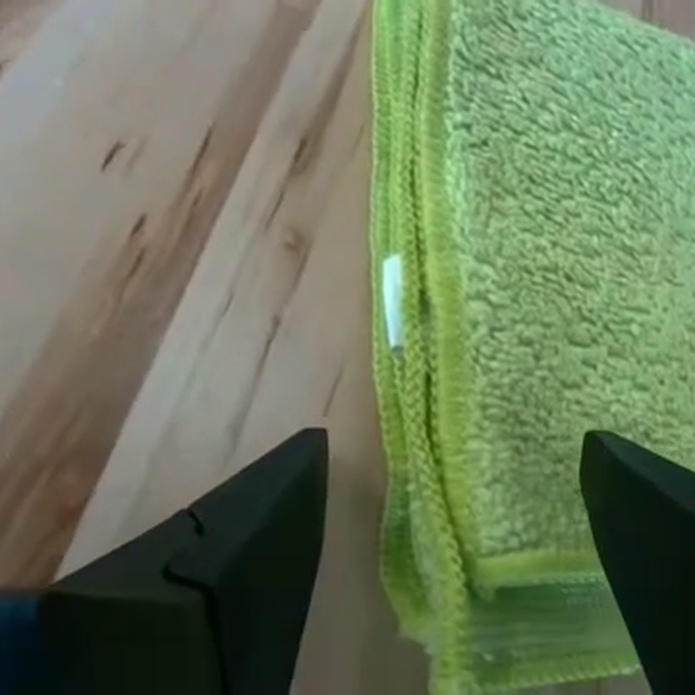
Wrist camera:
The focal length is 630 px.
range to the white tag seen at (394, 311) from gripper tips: 3.2 cm
